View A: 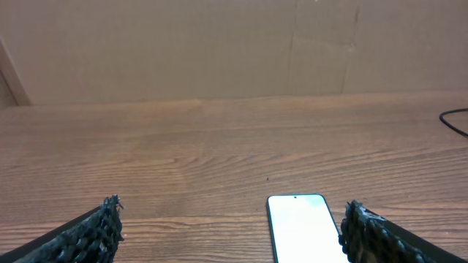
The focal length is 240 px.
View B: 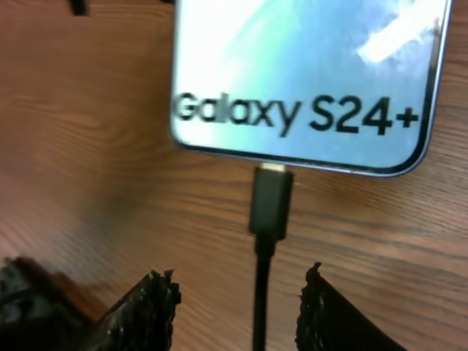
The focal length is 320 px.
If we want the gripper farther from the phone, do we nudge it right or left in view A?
left

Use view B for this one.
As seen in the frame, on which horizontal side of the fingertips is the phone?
right

